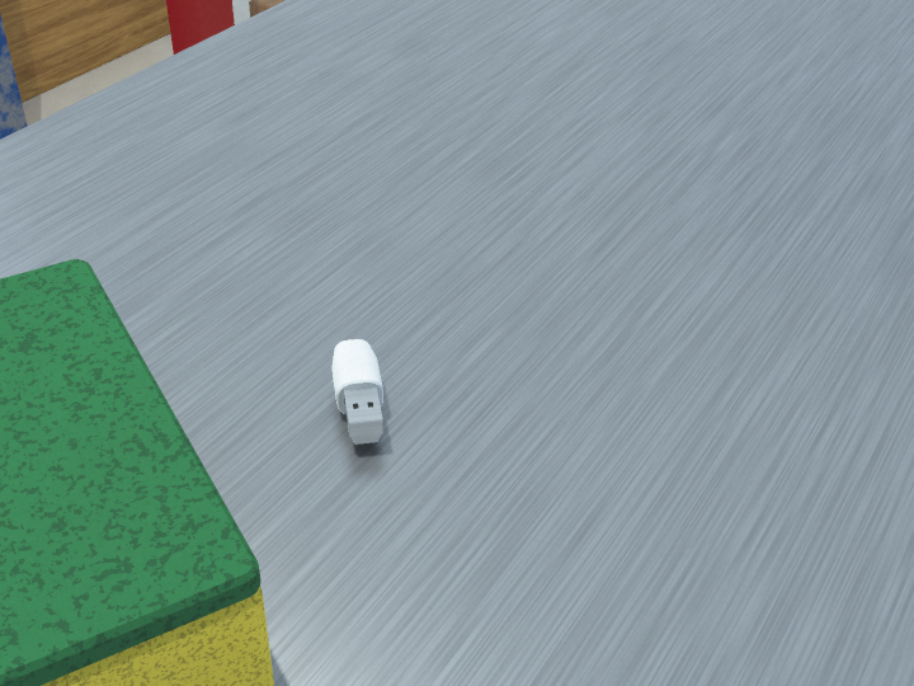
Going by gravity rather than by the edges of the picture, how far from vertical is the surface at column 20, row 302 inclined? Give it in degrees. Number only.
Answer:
90
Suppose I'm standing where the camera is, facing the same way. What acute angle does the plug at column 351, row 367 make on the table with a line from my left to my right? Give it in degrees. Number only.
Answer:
79
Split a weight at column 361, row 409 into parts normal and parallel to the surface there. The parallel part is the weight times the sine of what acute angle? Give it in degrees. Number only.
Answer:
0
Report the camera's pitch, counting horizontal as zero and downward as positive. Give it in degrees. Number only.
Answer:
39
